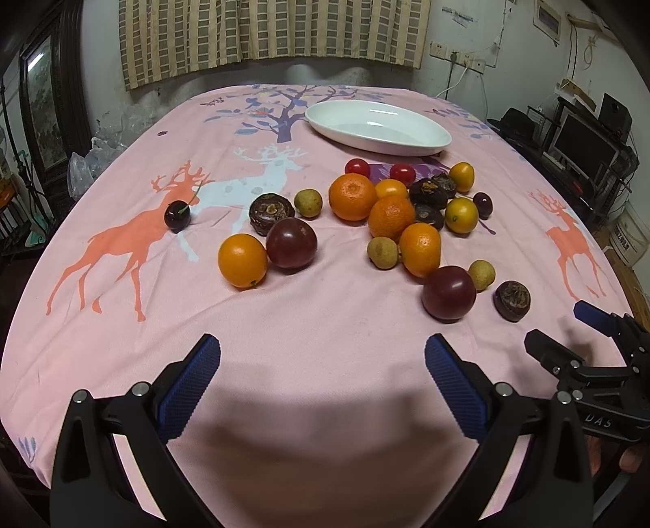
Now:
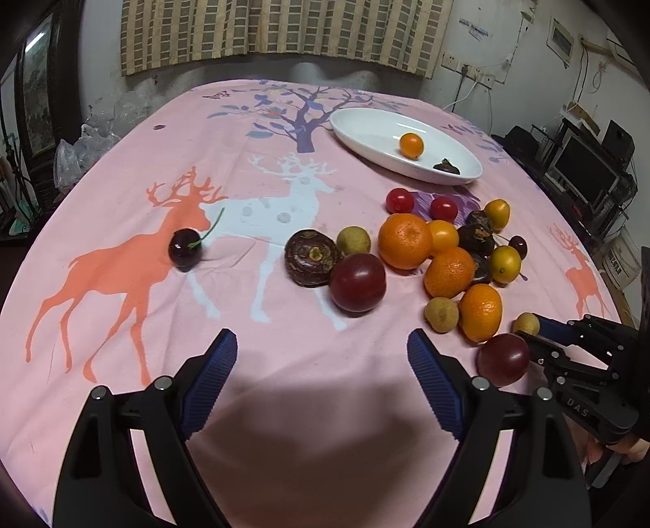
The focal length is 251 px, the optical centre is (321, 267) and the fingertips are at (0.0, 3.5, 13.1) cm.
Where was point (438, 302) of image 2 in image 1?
[376, 240]
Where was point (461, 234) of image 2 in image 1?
[411, 190]
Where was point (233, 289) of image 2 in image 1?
[210, 241]
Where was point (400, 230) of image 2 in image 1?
[343, 186]
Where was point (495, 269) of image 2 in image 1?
[448, 218]
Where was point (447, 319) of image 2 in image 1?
[384, 252]
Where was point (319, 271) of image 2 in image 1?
[273, 221]
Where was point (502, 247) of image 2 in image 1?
[457, 199]
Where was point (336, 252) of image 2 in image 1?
[289, 208]
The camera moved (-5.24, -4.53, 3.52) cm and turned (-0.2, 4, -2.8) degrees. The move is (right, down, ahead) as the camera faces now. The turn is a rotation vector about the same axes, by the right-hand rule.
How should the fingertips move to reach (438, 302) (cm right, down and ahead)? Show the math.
Same point in image 1: (376, 240)
Lens distortion: too large to triangulate
Depth: about 16.2 cm
Right of the camera: about 8.3 cm
Down from the camera: about 2.5 cm
From the fingertips = (right, down, depth) - fingertips = (8.3, 2.5, 16.2) - (0.0, 3.5, 13.1) = (8.3, -1.0, 3.1) cm
Between the fingers? no
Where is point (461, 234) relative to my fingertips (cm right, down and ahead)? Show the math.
Same point in image 1: (411, 190)
Lens distortion: too large to triangulate
Depth: about 21.0 cm
Right of the camera: about 13.3 cm
Down from the camera: about -3.1 cm
From the fingertips = (right, down, depth) - fingertips = (13.3, -3.1, 21.0) - (0.0, 3.5, 13.1) = (13.3, -6.6, 7.9) cm
Between the fingers? no
